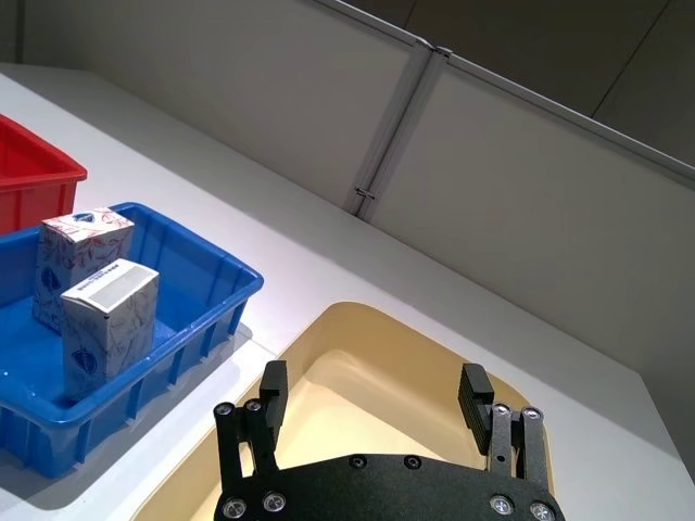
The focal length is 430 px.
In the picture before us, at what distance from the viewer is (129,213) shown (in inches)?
18.17

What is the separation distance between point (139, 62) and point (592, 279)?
1088mm

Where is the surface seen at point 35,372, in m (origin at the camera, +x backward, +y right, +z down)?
(-0.333, -0.244, 0.088)

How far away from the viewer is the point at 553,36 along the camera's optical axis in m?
2.007

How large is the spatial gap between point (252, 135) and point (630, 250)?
0.792 metres

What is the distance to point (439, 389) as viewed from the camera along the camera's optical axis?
1.550ft

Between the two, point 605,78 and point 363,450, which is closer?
point 363,450

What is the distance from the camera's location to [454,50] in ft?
7.143

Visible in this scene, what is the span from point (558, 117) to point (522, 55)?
5.285 feet

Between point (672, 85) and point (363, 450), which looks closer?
point (363, 450)

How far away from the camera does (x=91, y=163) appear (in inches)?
26.00

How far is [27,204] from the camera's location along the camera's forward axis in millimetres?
440

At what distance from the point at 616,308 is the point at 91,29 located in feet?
4.269

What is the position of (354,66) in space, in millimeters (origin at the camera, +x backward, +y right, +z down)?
(-830, 17, -380)

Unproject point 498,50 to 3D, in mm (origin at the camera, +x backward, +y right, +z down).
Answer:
(-2105, 758, -1048)

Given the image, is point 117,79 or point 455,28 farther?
point 455,28

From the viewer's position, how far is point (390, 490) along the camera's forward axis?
10.7cm

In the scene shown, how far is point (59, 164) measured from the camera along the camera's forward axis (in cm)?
48.9

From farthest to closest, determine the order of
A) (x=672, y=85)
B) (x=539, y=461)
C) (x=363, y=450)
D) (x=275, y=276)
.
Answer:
(x=672, y=85), (x=275, y=276), (x=363, y=450), (x=539, y=461)

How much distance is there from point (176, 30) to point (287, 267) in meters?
0.657

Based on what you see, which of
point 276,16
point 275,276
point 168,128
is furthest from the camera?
point 168,128

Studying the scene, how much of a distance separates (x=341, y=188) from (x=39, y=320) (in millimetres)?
644

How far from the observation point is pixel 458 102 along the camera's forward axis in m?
0.791
